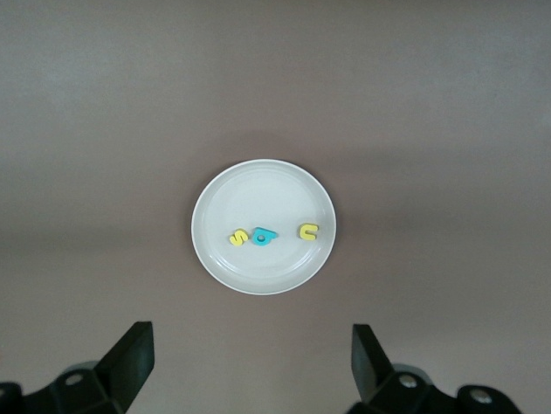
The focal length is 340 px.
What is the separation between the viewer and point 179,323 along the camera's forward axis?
1.726ft

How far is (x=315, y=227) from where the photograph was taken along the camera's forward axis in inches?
19.06

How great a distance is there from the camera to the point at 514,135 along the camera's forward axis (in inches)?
18.77

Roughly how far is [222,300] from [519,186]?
48.1cm

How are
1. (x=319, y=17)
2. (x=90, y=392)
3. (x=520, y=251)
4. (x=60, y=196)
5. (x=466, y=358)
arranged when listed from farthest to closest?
(x=466, y=358) → (x=520, y=251) → (x=60, y=196) → (x=319, y=17) → (x=90, y=392)

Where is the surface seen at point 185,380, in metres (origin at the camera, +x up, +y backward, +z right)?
(-0.288, -0.557, -0.149)

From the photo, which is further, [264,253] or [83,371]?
[264,253]

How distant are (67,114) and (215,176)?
201 millimetres

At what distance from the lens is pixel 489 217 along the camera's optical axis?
20.08 inches

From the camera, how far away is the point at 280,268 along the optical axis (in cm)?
50.5

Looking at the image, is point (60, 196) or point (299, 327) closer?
point (60, 196)

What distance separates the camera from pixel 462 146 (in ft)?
1.562

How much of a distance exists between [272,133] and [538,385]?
66.3cm

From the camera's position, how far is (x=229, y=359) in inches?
21.69

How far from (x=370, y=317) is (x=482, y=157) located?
29.6 centimetres

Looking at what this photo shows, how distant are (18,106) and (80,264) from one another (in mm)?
222

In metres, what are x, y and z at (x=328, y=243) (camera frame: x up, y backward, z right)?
(-0.052, -0.484, 0.076)

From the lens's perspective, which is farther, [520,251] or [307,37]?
[520,251]

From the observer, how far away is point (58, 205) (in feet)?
1.511

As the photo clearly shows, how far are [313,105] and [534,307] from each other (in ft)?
1.660

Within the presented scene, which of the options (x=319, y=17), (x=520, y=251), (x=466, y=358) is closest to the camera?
(x=319, y=17)

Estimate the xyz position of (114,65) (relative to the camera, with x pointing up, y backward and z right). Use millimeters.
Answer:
(175, -417, -199)

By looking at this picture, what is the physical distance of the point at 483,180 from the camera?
49.3cm
